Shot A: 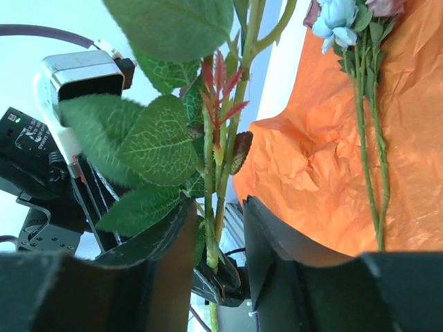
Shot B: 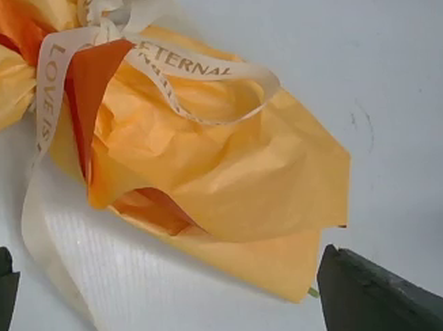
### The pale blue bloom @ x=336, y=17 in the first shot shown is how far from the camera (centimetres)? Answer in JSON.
{"value_cm": 34.2}

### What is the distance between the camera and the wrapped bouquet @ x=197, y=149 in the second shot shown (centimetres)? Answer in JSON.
{"value_cm": 35.8}

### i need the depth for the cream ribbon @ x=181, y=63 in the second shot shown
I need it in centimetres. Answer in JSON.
{"value_cm": 33.9}

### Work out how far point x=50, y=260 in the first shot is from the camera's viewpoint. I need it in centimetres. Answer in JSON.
{"value_cm": 3.4}

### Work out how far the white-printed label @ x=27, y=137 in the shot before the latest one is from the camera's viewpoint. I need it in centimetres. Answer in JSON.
{"value_cm": 21.4}

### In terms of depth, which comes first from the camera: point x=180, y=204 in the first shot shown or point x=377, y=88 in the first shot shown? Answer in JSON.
{"value": "point x=180, y=204 in the first shot shown"}

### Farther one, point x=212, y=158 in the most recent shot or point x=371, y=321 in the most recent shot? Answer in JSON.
{"value": "point x=212, y=158 in the most recent shot"}

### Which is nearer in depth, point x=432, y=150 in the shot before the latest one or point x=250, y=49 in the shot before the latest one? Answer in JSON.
{"value": "point x=250, y=49 in the shot before the latest one"}

